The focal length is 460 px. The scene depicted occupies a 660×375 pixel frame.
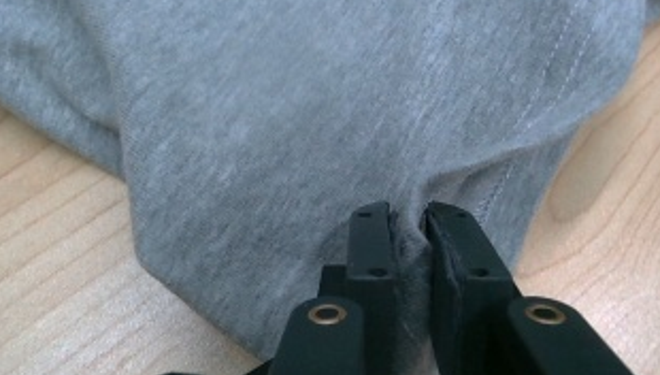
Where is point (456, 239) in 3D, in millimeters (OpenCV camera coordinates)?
(23, 10, 83)

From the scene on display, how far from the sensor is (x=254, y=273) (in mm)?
96

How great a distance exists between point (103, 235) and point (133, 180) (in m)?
0.028

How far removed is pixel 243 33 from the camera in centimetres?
11.3

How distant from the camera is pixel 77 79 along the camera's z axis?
4.37 inches

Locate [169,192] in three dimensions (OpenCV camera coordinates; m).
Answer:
(-0.033, 0.001, 0.098)

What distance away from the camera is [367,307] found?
0.073m

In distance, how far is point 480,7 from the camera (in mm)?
121

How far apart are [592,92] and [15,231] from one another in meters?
0.150

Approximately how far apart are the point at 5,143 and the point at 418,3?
4.53 inches

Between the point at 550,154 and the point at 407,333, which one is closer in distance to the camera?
the point at 407,333

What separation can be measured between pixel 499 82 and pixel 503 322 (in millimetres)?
70

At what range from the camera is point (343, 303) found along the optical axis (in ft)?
0.230

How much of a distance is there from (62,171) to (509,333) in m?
0.117

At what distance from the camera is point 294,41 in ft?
0.375

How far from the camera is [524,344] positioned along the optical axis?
0.059 meters

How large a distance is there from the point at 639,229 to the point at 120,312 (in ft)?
0.447

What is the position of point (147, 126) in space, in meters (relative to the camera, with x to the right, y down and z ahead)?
(-0.039, -0.013, 0.103)

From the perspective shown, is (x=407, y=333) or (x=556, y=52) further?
(x=556, y=52)

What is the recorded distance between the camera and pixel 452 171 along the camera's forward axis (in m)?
0.104

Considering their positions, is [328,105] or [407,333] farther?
[328,105]
